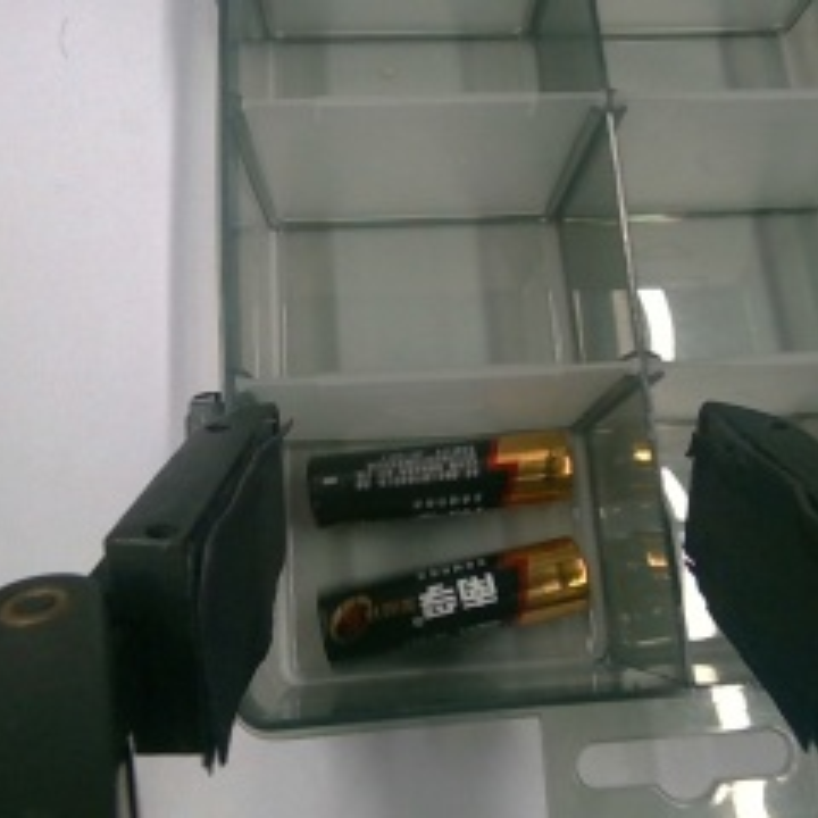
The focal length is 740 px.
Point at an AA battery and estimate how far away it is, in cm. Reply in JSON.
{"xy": [485, 472], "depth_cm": 13.8}
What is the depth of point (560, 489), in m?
0.141
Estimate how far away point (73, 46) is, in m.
0.172
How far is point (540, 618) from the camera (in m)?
0.138
